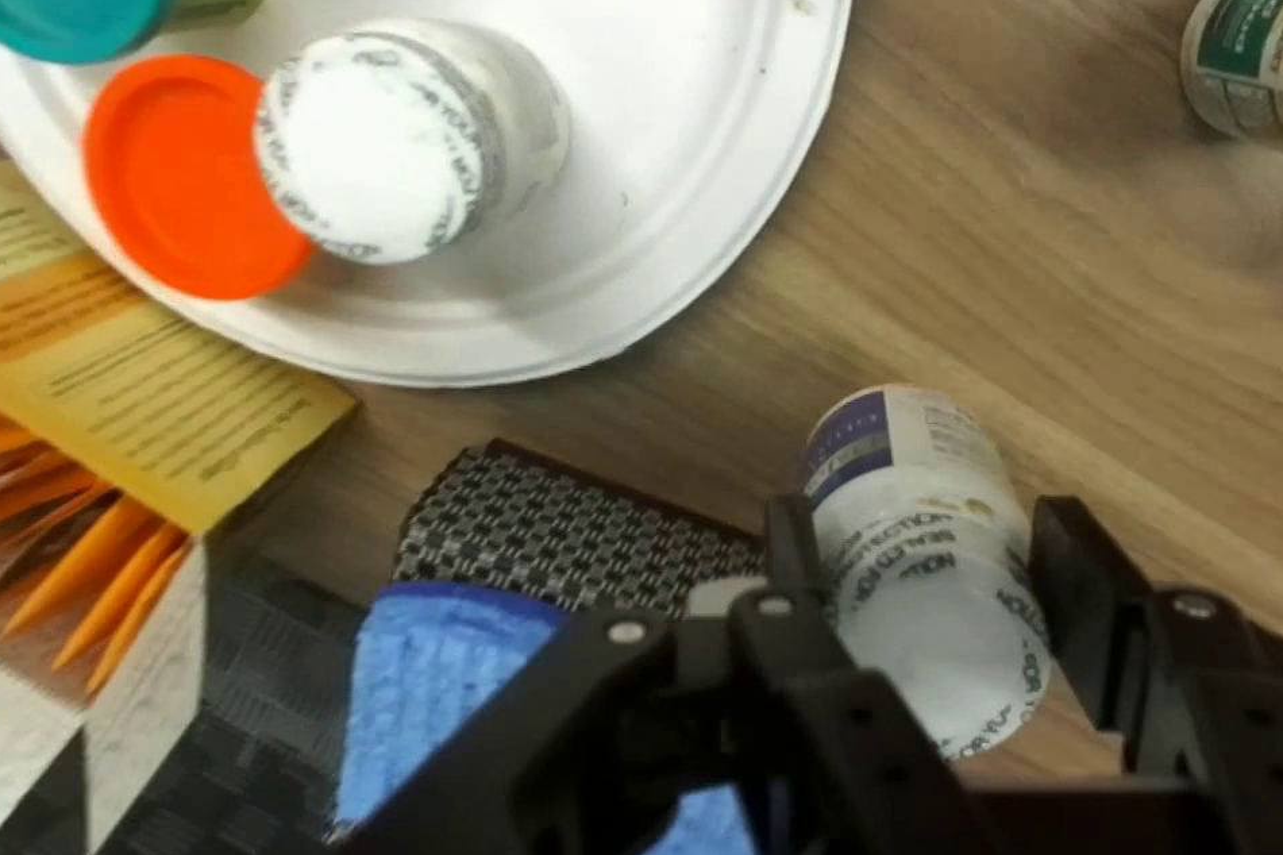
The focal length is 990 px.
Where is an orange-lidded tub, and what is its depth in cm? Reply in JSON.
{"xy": [195, 173], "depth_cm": 21.1}
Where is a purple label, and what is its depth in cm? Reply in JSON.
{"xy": [851, 443], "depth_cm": 19.6}
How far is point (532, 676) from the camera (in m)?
0.11
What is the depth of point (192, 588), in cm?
21.5
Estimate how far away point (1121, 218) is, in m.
0.25
